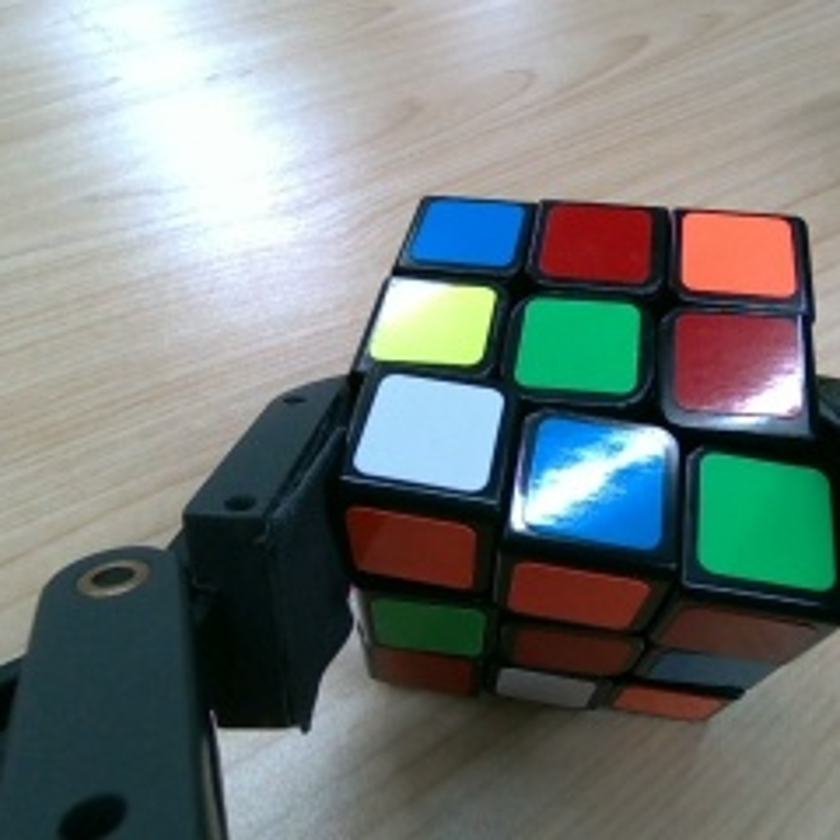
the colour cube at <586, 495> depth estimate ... 7.8 cm.
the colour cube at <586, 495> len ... 7.6 cm.
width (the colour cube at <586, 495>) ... 5.2 cm.
